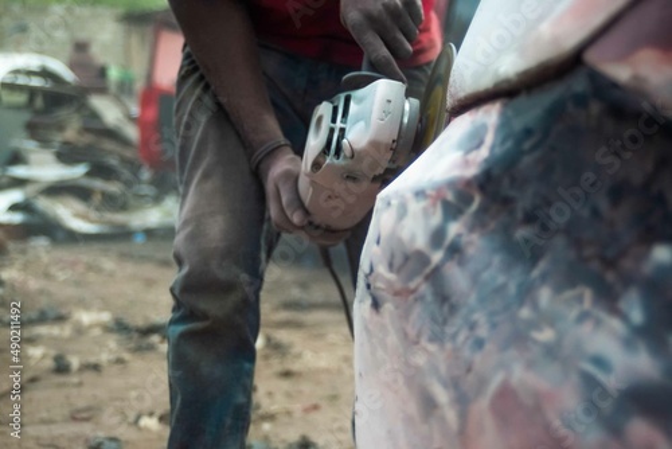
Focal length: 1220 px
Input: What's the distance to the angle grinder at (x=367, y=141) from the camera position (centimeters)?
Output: About 145.3 cm.
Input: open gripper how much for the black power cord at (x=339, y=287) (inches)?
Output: About 0.3 in.
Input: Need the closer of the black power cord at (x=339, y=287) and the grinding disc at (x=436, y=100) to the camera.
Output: The grinding disc.
